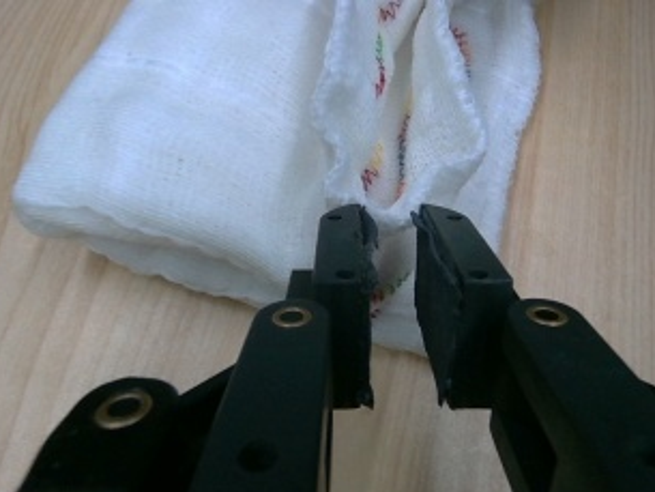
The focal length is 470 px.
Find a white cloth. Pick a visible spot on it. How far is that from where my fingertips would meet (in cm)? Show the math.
Where the fingertips would meet: at (379, 237), depth ≈ 10.8 cm
White cloth: at (194, 162), depth ≈ 12.2 cm
Ahead = object depth − fingertip depth = 12.2 − 10.8 = 1.4 cm
Right of the fingertips ≈ -4.8 cm
Down from the fingertips ≈ -2.1 cm
Straight-line distance = √(ahead² + right² + down²) = √(1.4² + (-4.8)² + (-2.1)²) = 5.4 cm
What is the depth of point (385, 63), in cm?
12.9
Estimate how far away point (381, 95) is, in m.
0.124
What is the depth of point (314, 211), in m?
0.111
